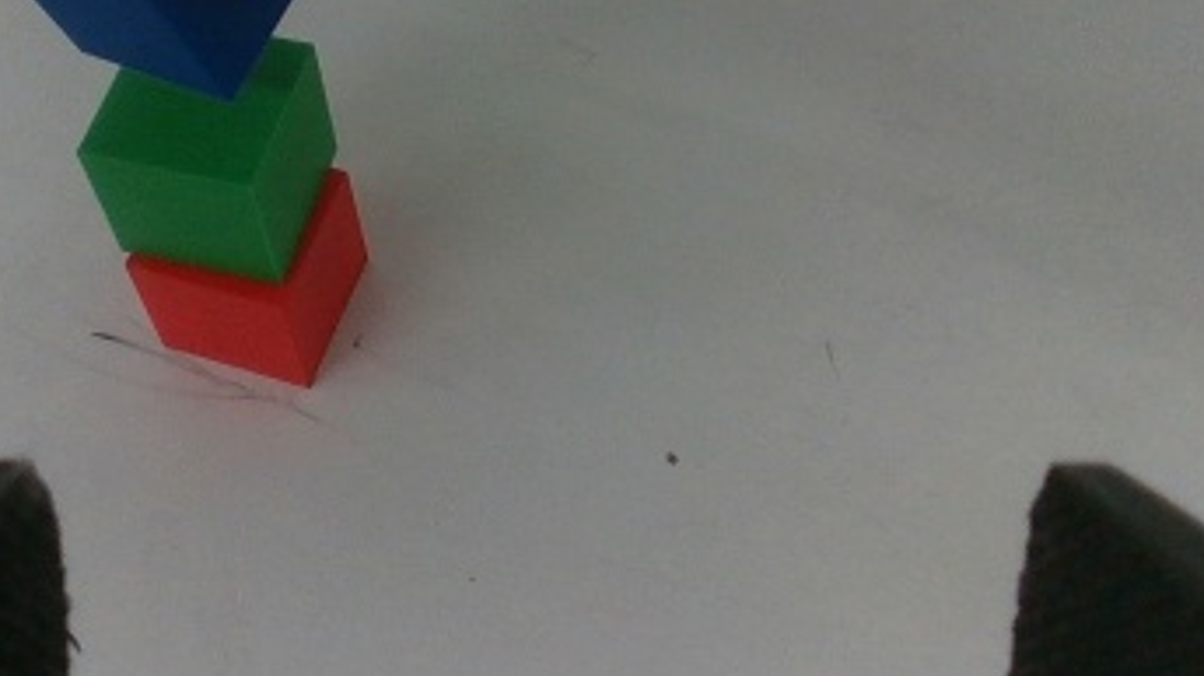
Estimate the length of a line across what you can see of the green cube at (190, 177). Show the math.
True size ≈ 6.7 cm
Edge pixels: (99, 197), (335, 148)
Size in the image = √((335 − 99)² + (197 − 148)²) = 241 px
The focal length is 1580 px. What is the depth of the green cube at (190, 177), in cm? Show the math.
Distance from the camera = focal length × true size / size in the image = 1580 × 6.7 / 241 = 43.9 cm
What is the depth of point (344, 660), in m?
0.431
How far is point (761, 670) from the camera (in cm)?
42.1
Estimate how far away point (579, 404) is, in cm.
47.0
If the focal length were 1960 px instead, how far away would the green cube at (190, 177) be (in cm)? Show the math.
Distance from the camera = focal length × true size / size in the image = 1960 × 6.7 / 241 = 54.5 cm
